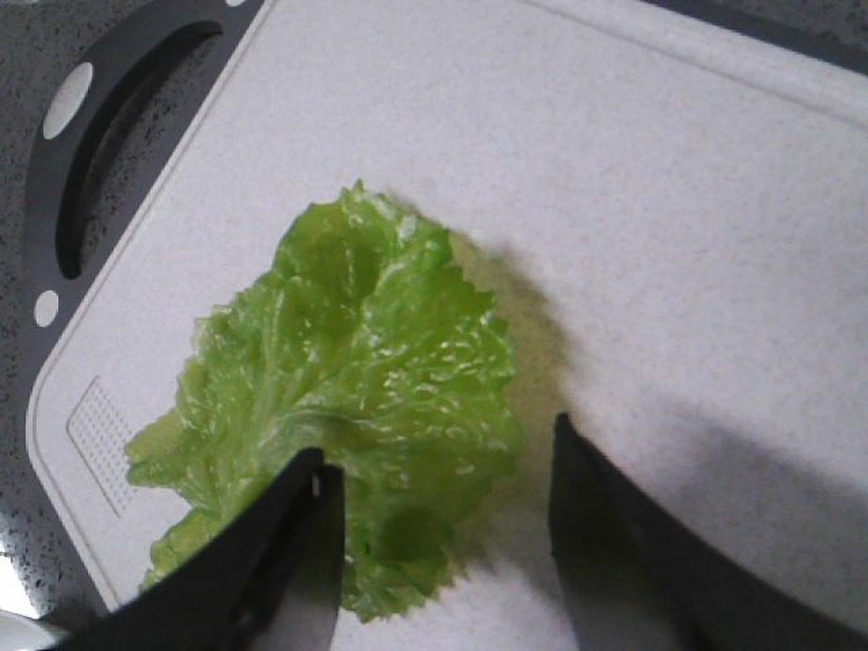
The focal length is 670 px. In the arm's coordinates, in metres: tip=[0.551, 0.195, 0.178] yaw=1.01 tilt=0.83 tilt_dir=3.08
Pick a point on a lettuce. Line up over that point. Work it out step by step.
Lettuce: pixel (362, 353)
Going straight down, the gripper lands at: (538, 505)
Offset right in the picture ≈ -0.033 m
Offset up in the picture ≈ 0.036 m
Picture right, in the arm's axes = (cos(yaw), sin(yaw)) = (cos(1.01), sin(1.01)) = (0.532, 0.847)
Picture up, in the arm's axes = (-sin(yaw), cos(yaw)) = (-0.847, 0.532)
Move = offset right × picture right + offset up × picture up = -0.033 × (0.532, 0.847) + 0.036 × (-0.847, 0.532) = (-0.048, -0.009) m
New position = tip + move = (0.551, 0.195) + (-0.048, -0.009) = (0.503, 0.186) m
Distance to move = √((-0.048)² + (-0.009)²) = 0.049 m
Already lined up (within 0.02 m)? 0.049 ≥ 0.02, so no
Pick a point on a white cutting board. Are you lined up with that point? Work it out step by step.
White cutting board: pixel (653, 168)
Going straight down, the gripper lands at: (538, 505)
Offset right in the picture ≈ 0.037 m
Offset up in the picture ≈ 0.075 m
Picture right, in the arm's axes = (cos(yaw), sin(yaw)) = (cos(1.01), sin(1.01)) = (0.532, 0.847)
Picture up, in the arm's axes = (-sin(yaw), cos(yaw)) = (-0.847, 0.532)
Move = offset right × picture right + offset up × picture up = 0.037 × (0.532, 0.847) + 0.075 × (-0.847, 0.532) = (-0.044, 0.071) m
New position = tip + move = (0.551, 0.195) + (-0.044, 0.071) = (0.507, 0.266) m
Distance to move = √((-0.044)² + 0.071²) = 0.084 m
Lined up (within 0.02 m)? 0.084 ≥ 0.02, so no
